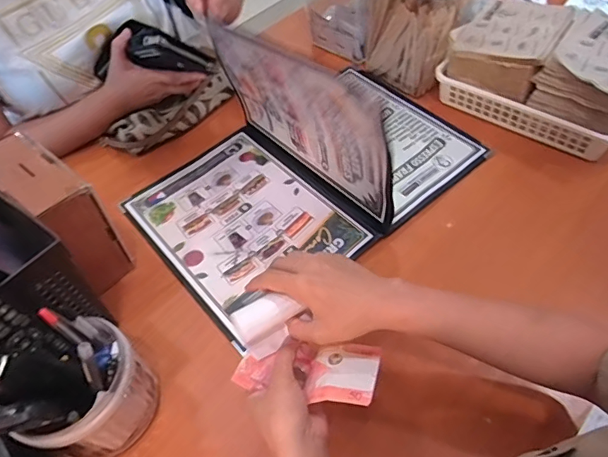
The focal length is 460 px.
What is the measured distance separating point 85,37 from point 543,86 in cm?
65.7

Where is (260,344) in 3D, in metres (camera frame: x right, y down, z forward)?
(-0.042, 0.112, 0.452)

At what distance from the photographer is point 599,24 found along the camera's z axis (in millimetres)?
643

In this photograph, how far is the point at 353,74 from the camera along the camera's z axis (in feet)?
2.707

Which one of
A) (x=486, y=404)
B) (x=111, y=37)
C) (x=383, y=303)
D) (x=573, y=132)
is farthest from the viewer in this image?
(x=111, y=37)

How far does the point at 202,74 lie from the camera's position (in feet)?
2.335

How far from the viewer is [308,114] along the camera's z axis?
1.892ft

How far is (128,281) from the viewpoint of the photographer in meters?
0.606

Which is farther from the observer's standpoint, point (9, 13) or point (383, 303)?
point (9, 13)

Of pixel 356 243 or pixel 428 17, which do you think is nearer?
pixel 356 243

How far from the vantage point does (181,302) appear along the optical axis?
58.7 centimetres

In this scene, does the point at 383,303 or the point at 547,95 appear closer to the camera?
the point at 383,303

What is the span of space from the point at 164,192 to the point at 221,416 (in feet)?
1.146

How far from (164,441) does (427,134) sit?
1.809 feet

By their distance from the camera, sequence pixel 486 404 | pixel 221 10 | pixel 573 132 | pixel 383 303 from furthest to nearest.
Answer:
pixel 573 132 → pixel 221 10 → pixel 486 404 → pixel 383 303

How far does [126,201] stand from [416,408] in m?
0.493

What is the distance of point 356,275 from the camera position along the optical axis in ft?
1.398

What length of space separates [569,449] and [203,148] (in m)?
0.619

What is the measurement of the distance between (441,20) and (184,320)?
22.30 inches

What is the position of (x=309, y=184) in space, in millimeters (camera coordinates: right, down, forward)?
(9, -63, 669)

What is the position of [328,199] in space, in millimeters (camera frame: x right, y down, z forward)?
(34, -40, 648)

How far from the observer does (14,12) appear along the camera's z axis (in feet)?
2.118

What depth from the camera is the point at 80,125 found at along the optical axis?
73.2 centimetres
